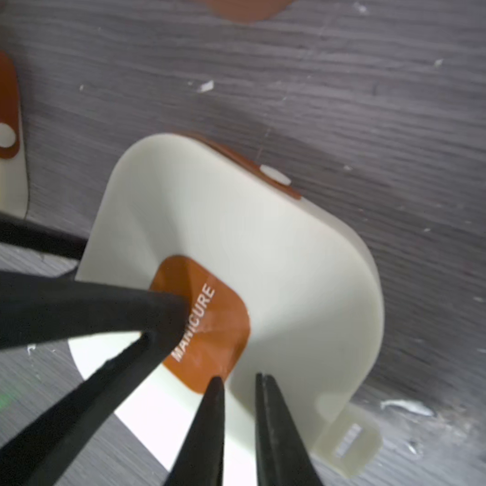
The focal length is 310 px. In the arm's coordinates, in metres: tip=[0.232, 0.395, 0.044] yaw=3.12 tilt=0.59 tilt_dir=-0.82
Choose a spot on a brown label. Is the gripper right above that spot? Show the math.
Brown label: at (204, 318)
Where the gripper would land: (285, 347)
Gap right in the image ≈ -0.017 m
Gap up in the image ≈ 0.019 m
Image right, in the arm's axes = (cos(yaw), sin(yaw)) = (cos(3.12), sin(3.12)) = (-1.000, 0.022)
Image up, in the arm's axes = (-sin(yaw), cos(yaw)) = (-0.022, -1.000)
Move = gap right × image right + gap up × image up = -0.017 × (-1.000, 0.022) + 0.019 × (-0.022, -1.000) = (0.017, -0.019) m
Target = tip + move = (0.232, 0.395) + (0.017, -0.019) = (0.249, 0.376) m
Distance to move = √(0.017² + (-0.019)²) = 0.025 m
Lined up (within 0.02 m)? 0.025 ≥ 0.02, so no
